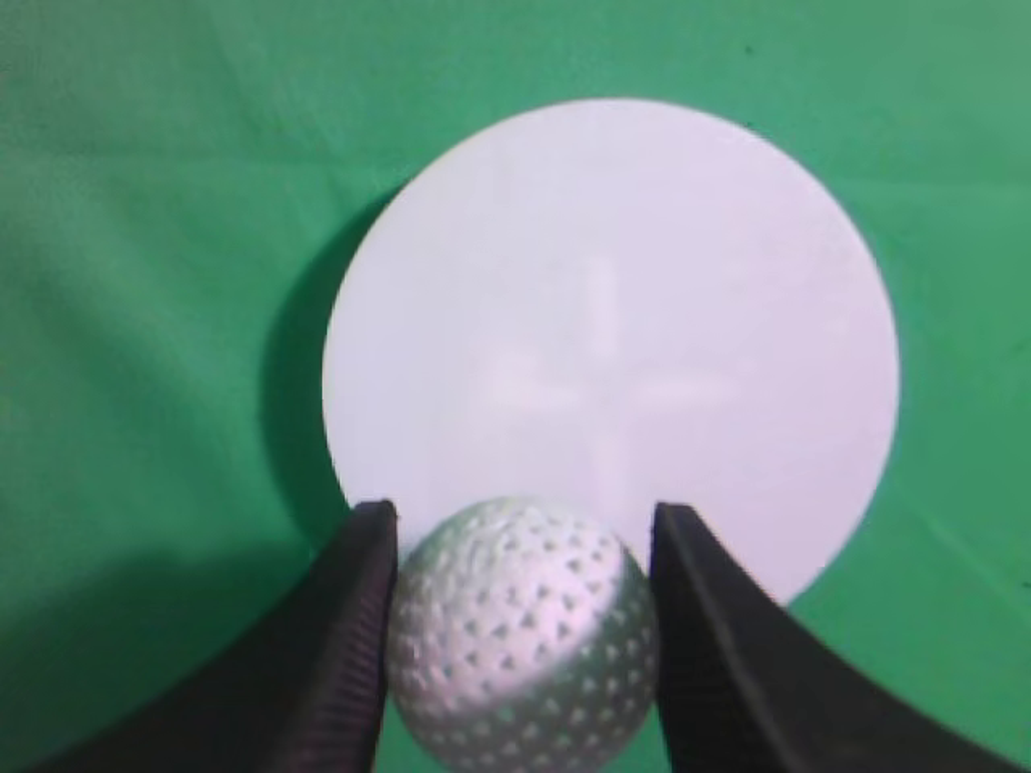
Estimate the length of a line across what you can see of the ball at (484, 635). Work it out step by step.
Physical size: about 3.5 cm
Edge pixels: (389, 635), (654, 635)
Apparent size = 654 - 389 = 265 px
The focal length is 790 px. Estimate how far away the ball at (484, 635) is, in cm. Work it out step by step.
Distance from the camera = focal length * physical size / apparent size = 790 * 3.5 / 265 = 10.4 cm
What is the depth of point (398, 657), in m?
0.100
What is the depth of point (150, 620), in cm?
19.2
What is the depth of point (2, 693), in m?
0.201
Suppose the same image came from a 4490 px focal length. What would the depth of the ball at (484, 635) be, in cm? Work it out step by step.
Distance from the camera = focal length * physical size / apparent size = 4490 * 3.5 / 265 = 59.3 cm
